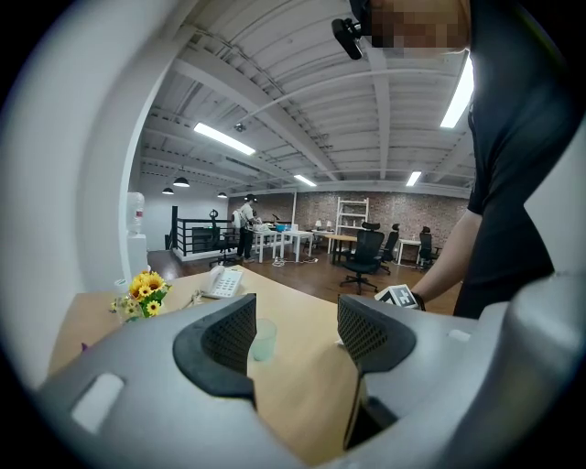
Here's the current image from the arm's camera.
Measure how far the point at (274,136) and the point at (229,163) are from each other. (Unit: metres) 1.91
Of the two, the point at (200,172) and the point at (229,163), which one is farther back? point at (200,172)
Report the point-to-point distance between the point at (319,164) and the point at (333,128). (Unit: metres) 1.20
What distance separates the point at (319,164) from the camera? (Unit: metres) 3.48
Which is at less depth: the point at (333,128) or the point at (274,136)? point at (333,128)
